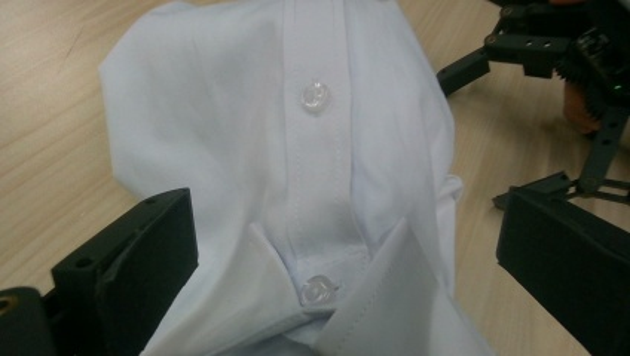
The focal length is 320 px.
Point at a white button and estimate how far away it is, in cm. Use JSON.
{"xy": [315, 94], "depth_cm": 11.6}
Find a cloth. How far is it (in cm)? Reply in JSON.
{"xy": [277, 107], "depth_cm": 12.2}
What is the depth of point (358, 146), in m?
0.111
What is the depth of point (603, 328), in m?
0.064
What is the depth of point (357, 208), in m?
0.105
